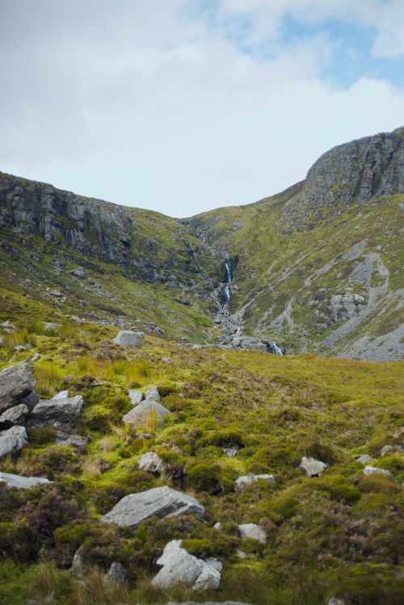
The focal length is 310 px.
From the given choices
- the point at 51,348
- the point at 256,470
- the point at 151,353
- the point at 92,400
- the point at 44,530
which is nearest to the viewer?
the point at 44,530

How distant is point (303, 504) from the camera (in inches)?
386

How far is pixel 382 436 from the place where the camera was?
15000mm

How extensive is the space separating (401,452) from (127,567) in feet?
37.0

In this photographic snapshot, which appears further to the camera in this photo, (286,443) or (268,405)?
(268,405)

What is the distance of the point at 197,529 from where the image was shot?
28.0ft

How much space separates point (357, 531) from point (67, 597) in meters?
7.09

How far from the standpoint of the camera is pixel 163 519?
8.65 meters

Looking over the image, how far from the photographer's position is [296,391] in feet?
75.3

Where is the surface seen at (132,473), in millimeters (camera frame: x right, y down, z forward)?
(-2414, 6001, 10977)

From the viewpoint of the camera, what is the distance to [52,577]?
6859 mm

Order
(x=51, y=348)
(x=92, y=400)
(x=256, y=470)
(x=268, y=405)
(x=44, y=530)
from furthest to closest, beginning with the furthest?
(x=51, y=348) > (x=268, y=405) > (x=92, y=400) > (x=256, y=470) > (x=44, y=530)

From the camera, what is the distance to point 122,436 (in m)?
14.0

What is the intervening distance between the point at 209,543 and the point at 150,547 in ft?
4.94

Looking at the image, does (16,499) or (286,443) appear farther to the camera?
(286,443)

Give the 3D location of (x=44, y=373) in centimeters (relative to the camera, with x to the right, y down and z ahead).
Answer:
(-867, 390, 1733)

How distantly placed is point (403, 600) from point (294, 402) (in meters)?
14.9

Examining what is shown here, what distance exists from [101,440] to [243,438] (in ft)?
20.7

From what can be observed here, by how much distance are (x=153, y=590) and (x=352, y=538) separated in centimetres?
497

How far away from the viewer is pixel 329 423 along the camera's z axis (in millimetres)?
17438

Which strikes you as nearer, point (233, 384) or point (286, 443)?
point (286, 443)

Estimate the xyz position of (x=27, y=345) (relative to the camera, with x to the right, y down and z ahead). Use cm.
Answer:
(-1281, 317, 2300)

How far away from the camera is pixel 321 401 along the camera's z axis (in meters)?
21.4
